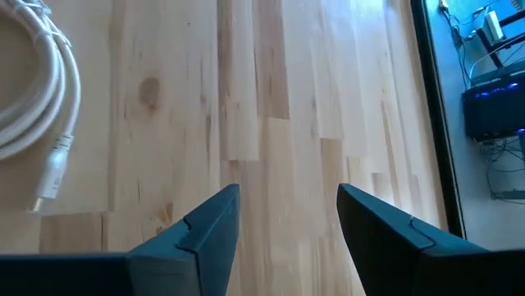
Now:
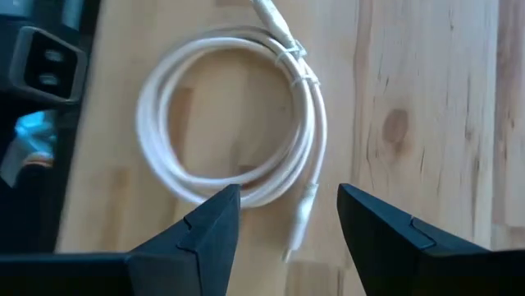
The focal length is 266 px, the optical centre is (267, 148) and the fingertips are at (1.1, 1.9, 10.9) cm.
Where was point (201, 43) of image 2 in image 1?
out of view
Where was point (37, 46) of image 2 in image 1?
out of view
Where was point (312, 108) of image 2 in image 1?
[62, 64]
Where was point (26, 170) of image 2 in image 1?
out of view
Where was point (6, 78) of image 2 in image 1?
out of view
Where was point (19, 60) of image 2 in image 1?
out of view
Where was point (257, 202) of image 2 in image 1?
out of view
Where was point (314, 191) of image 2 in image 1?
[69, 143]
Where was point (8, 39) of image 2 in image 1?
out of view
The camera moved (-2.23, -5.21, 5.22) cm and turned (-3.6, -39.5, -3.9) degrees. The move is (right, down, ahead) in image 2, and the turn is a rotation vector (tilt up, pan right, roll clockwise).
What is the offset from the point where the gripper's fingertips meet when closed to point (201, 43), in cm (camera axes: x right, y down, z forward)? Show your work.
Match in image 1: out of view, so can't triangulate
Estimated depth ≈ 20.6 cm
Right of the camera = (x − centre x) × depth / focal length = (201 − 267) × 20.6 / 266 = -5.1 cm
Down from the camera = (y − centre y) × depth / focal length = (43 − 148) × 20.6 / 266 = -8.1 cm
Offset = (right, down, depth) − fingertips = (-5.1, -8.1, 20.6) − (1.1, 1.9, 10.9) = (-6.2, -10.0, 9.7) cm
Between the fingers? no
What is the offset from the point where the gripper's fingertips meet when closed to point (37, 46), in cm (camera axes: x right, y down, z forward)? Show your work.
Match in image 1: out of view, so can't triangulate
Estimated depth ≈ 18.8 cm
Right of the camera ≈ -16.5 cm
Down from the camera ≈ -7.3 cm
Offset = (right, down, depth) − fingertips = (-16.5, -7.3, 18.8) − (1.1, 1.9, 10.9) = (-17.6, -9.2, 7.9) cm
Between the fingers? no
